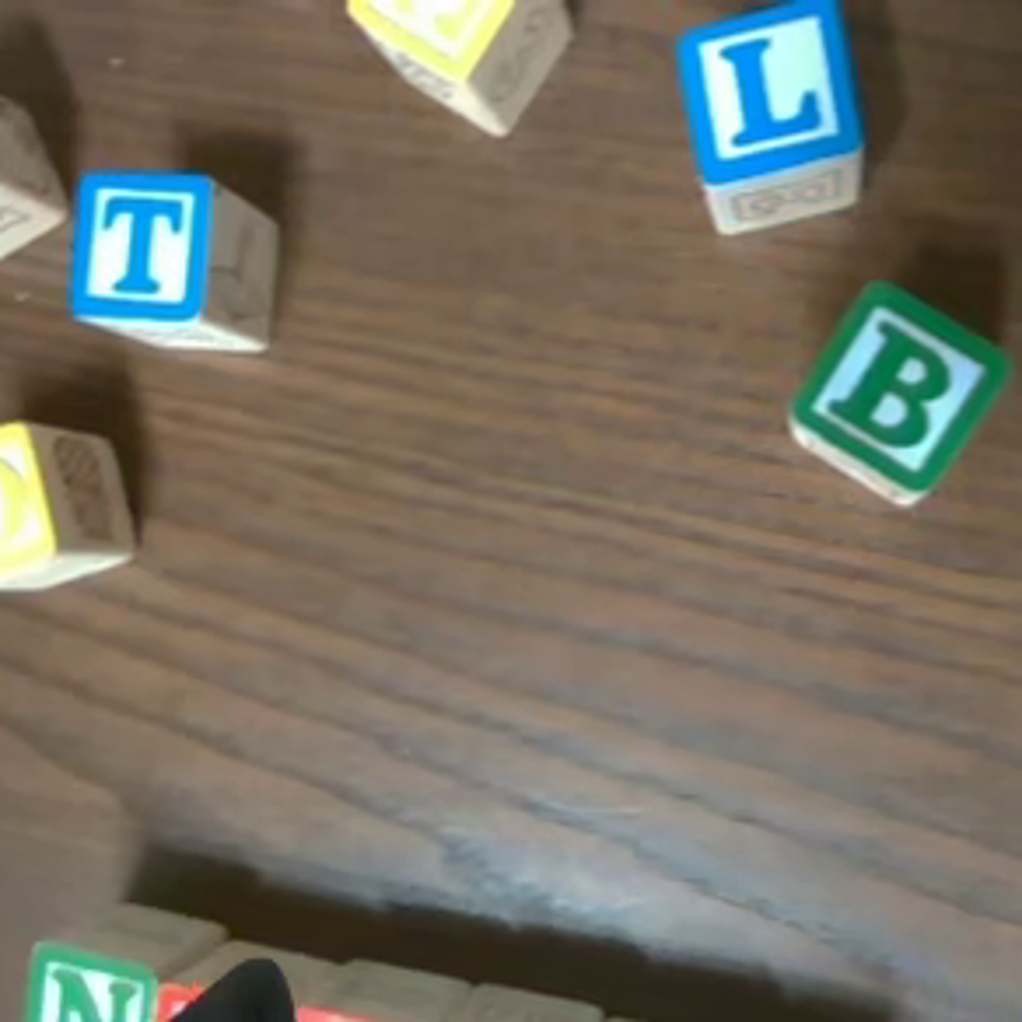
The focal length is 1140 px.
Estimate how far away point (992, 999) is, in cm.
23.5
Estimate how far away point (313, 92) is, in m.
0.257
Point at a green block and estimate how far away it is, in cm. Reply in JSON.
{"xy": [908, 379], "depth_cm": 20.6}
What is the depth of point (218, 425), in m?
0.263
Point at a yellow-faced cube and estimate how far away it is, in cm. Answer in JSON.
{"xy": [22, 495], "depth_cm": 23.9}
